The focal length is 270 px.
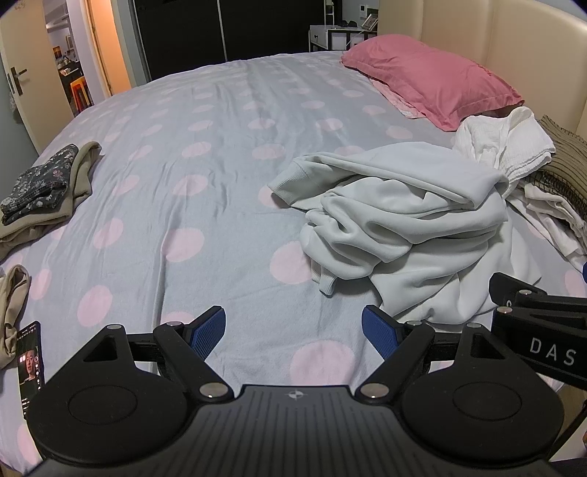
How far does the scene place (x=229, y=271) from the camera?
355mm

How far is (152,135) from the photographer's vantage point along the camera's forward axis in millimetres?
670

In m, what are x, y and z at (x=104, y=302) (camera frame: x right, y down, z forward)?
(-0.279, 0.084, 0.323)

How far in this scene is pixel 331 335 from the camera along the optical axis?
0.961 feet

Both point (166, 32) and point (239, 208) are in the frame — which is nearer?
point (239, 208)

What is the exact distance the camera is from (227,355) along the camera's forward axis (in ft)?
0.919

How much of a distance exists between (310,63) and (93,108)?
120.9cm

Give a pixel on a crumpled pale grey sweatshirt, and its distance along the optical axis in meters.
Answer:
(404, 224), 0.283 meters

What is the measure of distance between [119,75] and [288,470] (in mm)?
4068

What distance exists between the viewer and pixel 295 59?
118.4cm

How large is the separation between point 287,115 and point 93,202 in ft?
1.750

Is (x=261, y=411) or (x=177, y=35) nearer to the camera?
(x=261, y=411)

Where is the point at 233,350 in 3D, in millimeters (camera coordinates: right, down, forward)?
(-69, 117, 284)

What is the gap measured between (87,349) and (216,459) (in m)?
0.064

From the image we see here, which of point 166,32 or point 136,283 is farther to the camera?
point 166,32

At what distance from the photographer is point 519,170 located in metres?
0.374

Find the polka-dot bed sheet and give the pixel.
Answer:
(206, 176)

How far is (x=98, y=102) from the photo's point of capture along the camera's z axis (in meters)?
2.577

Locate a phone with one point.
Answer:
(29, 363)

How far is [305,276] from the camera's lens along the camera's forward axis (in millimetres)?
347
